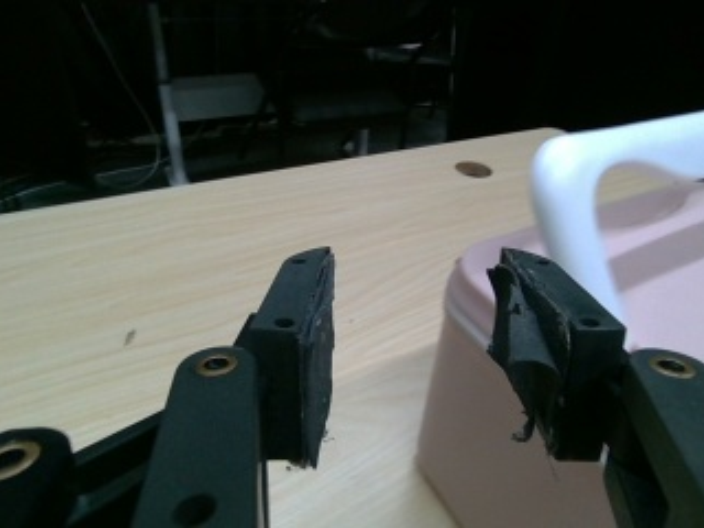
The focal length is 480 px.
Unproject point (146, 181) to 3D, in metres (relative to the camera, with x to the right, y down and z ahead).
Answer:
(-0.748, -0.302, 1.780)

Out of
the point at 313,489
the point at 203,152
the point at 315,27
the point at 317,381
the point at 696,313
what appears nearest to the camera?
the point at 317,381

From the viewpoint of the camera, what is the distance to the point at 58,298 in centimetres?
38.2

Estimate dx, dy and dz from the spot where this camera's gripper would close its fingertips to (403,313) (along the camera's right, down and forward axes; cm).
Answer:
(2.7, 3.3, 27.8)

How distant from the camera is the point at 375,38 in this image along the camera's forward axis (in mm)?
1282

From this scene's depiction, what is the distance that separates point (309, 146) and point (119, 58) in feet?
2.49

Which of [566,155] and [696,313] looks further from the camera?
[696,313]

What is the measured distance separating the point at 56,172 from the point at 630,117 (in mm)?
1702

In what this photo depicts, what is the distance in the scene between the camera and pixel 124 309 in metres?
0.38

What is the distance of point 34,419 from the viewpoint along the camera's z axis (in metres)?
0.30

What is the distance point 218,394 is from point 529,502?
0.605ft

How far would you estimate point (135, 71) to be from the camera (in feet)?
5.71

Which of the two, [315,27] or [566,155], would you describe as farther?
[315,27]

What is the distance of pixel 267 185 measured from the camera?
55.2 centimetres

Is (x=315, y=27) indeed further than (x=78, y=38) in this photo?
No

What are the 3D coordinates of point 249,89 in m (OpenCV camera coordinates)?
(-0.351, -0.605, 1.668)

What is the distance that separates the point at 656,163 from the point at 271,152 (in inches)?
77.52

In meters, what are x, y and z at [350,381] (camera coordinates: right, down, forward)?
(0.000, 0.081, 0.331)

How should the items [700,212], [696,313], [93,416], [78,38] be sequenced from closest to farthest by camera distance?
[696,313] < [700,212] < [93,416] < [78,38]

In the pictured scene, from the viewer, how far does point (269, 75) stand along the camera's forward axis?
52.33 inches

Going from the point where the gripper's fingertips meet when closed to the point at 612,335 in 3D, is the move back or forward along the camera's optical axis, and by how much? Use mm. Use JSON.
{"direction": "back", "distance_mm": 42}

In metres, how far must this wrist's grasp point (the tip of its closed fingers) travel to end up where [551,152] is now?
0.08

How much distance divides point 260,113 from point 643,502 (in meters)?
1.54

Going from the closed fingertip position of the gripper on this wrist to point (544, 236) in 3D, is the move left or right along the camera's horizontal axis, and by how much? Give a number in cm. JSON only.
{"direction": "right", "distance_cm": 4.8}

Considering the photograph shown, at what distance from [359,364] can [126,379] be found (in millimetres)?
156

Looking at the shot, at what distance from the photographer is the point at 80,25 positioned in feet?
5.38

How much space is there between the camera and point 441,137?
93.20 inches
